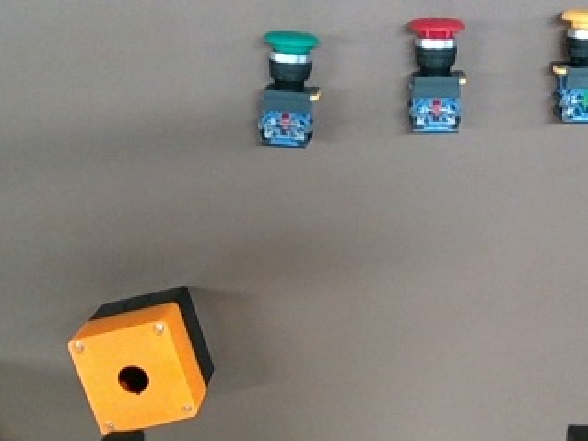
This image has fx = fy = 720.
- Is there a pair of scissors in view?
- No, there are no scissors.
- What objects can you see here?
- Three push buttons with green, red and yellow caps, and an orange and black box with a round hole.
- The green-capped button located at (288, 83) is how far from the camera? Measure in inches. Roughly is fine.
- 20 inches
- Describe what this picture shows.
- Three push buttons with differently coloured caps sit along the top of a plain greyish surface, with an orange and black box at the lower left.
